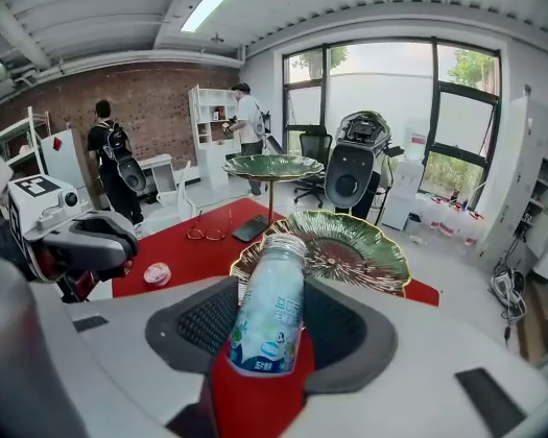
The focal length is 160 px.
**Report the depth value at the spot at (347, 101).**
2.03 m

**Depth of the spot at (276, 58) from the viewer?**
2.16 m

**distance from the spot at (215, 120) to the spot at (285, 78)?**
1.71 m

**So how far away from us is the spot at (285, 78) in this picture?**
2.47 m

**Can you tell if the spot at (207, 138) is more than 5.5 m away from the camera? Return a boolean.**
false

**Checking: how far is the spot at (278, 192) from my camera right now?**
2.82 m

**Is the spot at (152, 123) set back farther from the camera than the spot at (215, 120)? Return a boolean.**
false

